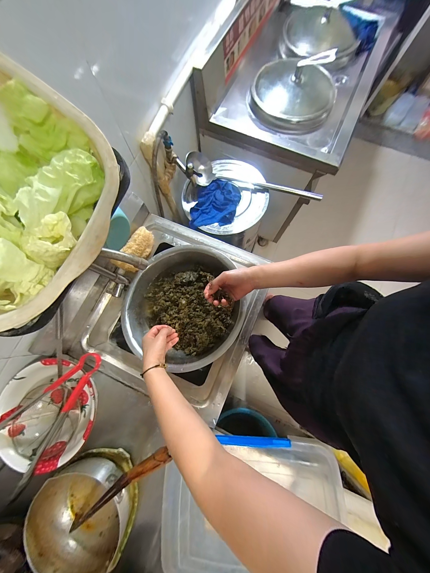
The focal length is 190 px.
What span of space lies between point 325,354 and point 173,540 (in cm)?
51.9

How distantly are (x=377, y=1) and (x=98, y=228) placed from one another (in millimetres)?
1416

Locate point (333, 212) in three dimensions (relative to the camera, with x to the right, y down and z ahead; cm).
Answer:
(110.4, -68.9, 174.0)

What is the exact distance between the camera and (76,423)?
0.469m

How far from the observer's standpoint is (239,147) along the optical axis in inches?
29.65

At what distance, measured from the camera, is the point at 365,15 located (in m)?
0.729

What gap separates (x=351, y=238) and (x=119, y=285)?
227.6cm

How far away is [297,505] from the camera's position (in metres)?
0.194

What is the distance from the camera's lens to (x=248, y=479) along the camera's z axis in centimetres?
22.6

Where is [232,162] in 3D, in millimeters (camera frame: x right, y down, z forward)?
(67, -484, 727)

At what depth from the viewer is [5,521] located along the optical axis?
16.37 inches

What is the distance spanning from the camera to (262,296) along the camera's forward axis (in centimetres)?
55.8

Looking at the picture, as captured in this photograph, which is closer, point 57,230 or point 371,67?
point 57,230

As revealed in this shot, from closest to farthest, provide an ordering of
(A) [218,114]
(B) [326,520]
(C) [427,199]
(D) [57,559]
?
(B) [326,520] → (D) [57,559] → (A) [218,114] → (C) [427,199]

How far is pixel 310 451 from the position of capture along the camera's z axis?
43.3cm

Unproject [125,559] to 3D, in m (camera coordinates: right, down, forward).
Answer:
(-0.223, 0.679, 0.463)

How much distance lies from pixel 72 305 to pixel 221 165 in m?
0.706

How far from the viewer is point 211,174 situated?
2.302 feet

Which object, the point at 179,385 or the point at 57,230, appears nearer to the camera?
the point at 57,230

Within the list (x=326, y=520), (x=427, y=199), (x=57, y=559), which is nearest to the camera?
(x=326, y=520)

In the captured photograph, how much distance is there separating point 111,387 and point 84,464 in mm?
155

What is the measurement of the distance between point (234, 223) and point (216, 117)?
0.418 meters
